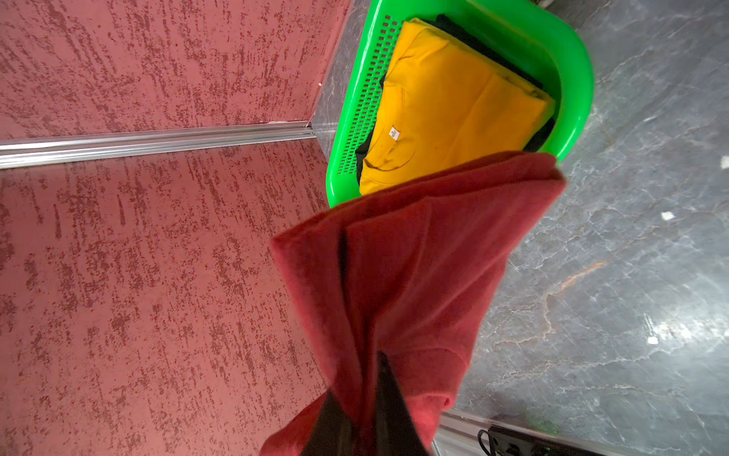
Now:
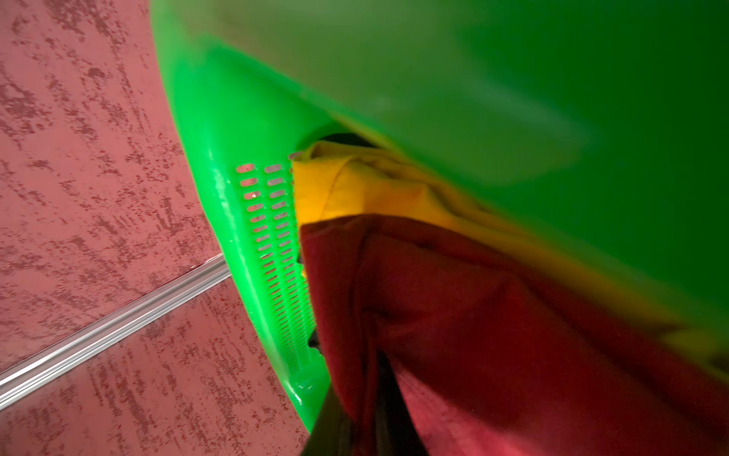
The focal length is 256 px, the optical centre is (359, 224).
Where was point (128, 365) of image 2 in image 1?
[210, 165]
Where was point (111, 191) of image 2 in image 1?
[257, 32]
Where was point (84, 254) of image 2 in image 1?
[222, 69]
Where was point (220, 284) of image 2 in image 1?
[273, 143]
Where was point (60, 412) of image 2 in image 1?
[168, 172]
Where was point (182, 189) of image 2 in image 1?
[287, 53]
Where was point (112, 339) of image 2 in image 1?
[203, 144]
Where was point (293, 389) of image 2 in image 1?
[332, 186]
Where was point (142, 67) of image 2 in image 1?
out of view
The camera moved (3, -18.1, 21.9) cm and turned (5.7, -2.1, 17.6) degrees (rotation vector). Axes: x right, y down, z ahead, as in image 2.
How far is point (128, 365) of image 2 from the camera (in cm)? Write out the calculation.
In image 1: (210, 165)
Lens distortion: small, but non-square pixels can throw off triangulation
Depth by eye ≈ 43.1 cm
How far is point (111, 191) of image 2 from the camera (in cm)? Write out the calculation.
In image 1: (257, 32)
Lens distortion: small, but non-square pixels can throw off triangulation
Depth by eye ≈ 29.9 cm
